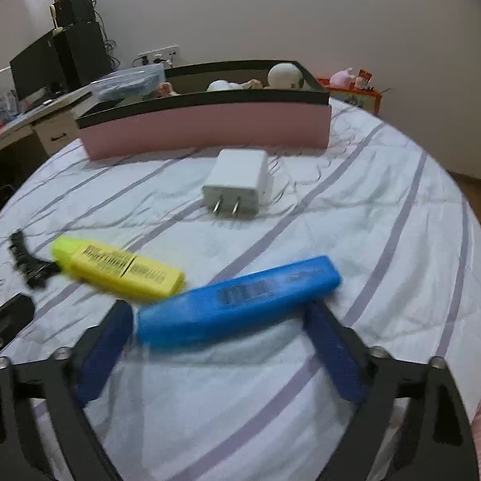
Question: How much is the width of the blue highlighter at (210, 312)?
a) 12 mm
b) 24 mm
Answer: b

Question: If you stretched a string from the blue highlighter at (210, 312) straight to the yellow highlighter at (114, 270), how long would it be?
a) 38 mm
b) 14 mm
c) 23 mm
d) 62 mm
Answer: d

